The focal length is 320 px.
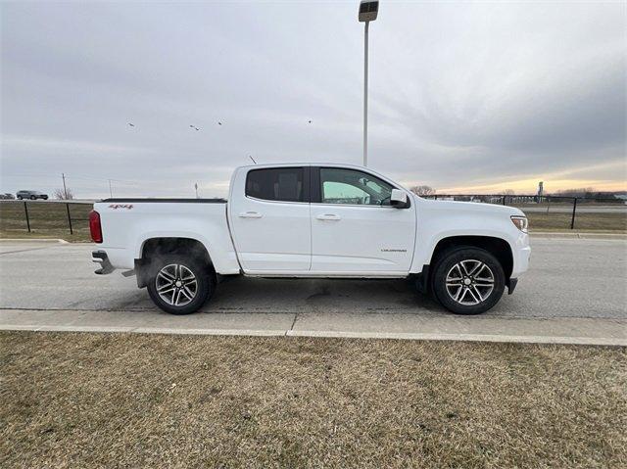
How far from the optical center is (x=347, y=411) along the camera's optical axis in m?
2.23

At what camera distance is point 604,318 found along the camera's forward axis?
3.93 m

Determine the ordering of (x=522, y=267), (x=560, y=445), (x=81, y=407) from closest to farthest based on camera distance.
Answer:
(x=560, y=445)
(x=81, y=407)
(x=522, y=267)

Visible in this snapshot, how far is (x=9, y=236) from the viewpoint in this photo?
39.3 ft

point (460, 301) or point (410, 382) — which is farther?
point (460, 301)

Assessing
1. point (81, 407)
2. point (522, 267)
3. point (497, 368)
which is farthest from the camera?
point (522, 267)

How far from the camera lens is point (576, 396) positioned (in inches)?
92.8

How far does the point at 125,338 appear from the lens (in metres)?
3.33

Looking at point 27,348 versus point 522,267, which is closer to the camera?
point 27,348

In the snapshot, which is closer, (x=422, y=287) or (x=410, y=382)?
(x=410, y=382)

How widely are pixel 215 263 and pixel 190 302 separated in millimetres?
595

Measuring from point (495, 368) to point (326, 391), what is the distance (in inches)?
56.9

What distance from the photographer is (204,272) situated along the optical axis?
4145mm

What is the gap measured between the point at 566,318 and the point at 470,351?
75.1 inches

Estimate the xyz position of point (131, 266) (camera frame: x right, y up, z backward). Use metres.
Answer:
(-2.34, -0.42, -4.15)

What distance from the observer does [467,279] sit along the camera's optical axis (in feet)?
13.2

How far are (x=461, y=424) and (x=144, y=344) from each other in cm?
287

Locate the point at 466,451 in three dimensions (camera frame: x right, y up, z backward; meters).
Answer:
(0.90, -1.28, -1.89)

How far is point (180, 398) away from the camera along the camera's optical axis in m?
2.38

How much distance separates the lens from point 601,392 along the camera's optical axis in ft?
7.81

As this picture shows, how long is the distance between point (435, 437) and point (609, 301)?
4.32 meters

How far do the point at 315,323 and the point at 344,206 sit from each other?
4.82 feet

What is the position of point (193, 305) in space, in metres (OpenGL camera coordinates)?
(-1.54, -0.92, -4.14)
